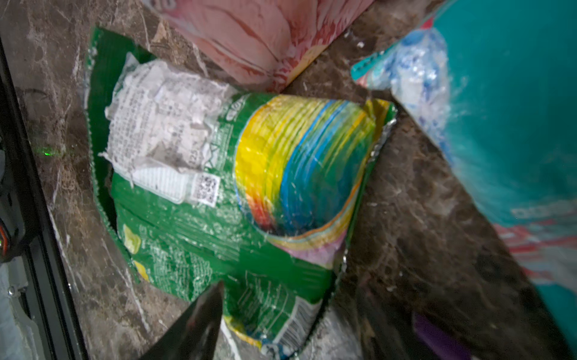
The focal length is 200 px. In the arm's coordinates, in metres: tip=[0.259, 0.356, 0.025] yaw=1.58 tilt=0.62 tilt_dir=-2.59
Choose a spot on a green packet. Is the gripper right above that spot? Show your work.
Green packet: at (229, 199)
Where the gripper would land: (288, 293)
Gap right in the image ~ -0.014 m
Gap up in the image ~ 0.041 m
Image right, in the arm's axes = (cos(yaw), sin(yaw)) = (cos(1.58), sin(1.58)) = (-0.009, 1.000)
Image up, in the arm's axes = (-sin(yaw), cos(yaw)) = (-1.000, -0.009)
Move = gap right * image right + gap up * image up = -0.014 * (-0.009, 1.000) + 0.041 * (-1.000, -0.009) = (-0.041, -0.014) m
Target = tip + move = (0.259, 0.356) + (-0.041, -0.014) = (0.218, 0.342) m
Distance to move = sqrt((-0.041)**2 + (-0.014)**2) = 0.043 m
Lined up (within 0.02 m)? 0.043 >= 0.02, so no
